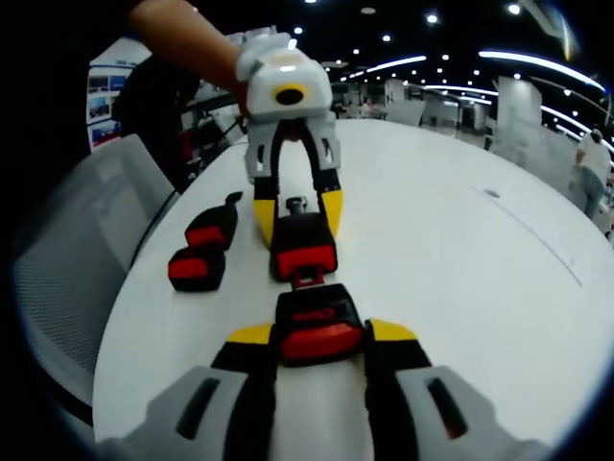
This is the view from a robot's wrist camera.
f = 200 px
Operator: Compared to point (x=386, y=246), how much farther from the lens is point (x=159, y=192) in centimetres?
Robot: The gap is 13.5 centimeters.
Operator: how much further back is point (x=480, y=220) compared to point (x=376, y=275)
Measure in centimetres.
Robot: by 4.9 centimeters
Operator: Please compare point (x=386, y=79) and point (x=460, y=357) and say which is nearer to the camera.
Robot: The closer one is point (x=460, y=357).
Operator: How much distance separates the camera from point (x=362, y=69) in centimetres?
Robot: 433.0 centimeters from the camera.
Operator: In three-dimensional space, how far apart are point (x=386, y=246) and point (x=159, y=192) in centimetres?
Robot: About 43.1 centimeters.
